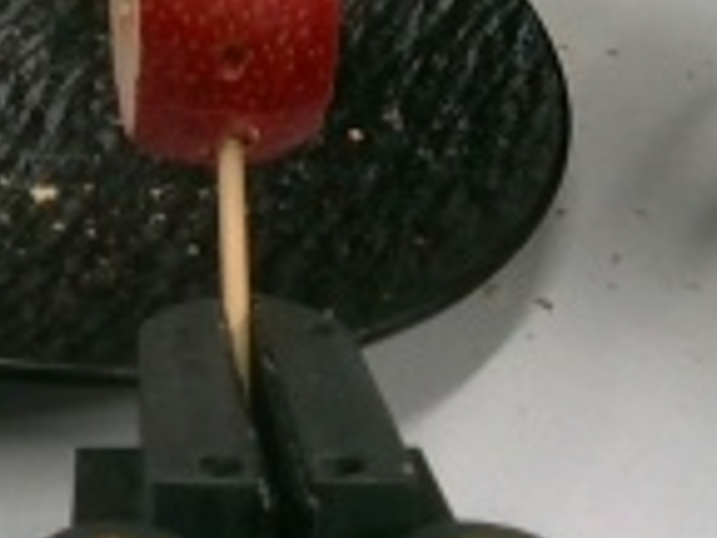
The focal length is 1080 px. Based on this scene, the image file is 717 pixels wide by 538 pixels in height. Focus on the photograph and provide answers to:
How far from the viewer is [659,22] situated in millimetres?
317

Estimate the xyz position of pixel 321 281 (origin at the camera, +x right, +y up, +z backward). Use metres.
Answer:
(-0.007, -0.002, -0.180)

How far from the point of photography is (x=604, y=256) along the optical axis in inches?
9.27

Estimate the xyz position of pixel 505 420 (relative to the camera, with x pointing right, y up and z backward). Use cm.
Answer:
(2.4, -2.6, -19.4)

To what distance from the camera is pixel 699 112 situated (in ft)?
0.94

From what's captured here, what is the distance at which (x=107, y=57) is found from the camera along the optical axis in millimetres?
225

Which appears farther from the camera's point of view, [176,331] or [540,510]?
[540,510]

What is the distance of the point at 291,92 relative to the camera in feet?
0.33

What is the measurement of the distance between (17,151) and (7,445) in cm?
6.1

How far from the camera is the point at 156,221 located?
189 mm

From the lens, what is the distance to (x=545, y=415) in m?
0.20

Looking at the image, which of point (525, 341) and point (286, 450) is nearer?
point (286, 450)

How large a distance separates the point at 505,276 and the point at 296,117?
4.96 inches

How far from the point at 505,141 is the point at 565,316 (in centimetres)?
3.5

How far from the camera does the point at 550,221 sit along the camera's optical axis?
239 millimetres

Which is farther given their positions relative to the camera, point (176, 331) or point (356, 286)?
point (356, 286)

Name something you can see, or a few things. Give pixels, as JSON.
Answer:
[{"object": "thin wooden skewer", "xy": [226, 231]}]

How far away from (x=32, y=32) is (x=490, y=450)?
0.415ft
